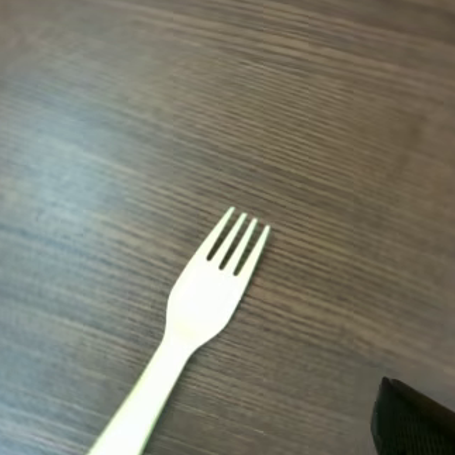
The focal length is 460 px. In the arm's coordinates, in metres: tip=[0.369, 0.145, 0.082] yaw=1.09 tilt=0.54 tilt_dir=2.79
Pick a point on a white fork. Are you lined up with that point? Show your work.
White fork: pixel (209, 288)
Spot straight below the gripper: (188, 340)
Offset right in the picture ≈ 0.008 m
Offset up in the picture ≈ 0.022 m
Picture right, in the arm's axes = (cos(yaw), sin(yaw)) = (cos(1.09), sin(1.09)) = (0.462, 0.887)
Picture up, in the arm's axes = (-sin(yaw), cos(yaw)) = (-0.887, 0.462)
Move = offset right × picture right + offset up × picture up = 0.008 × (0.462, 0.887) + 0.022 × (-0.887, 0.462) = (-0.016, 0.017) m
Target = tip + move = (0.369, 0.145) + (-0.016, 0.017) = (0.353, 0.162) m
Length of the move = √((-0.016)² + 0.017²) = 0.023 m
Lined up (within 0.02 m)? 0.023 ≥ 0.02, so no
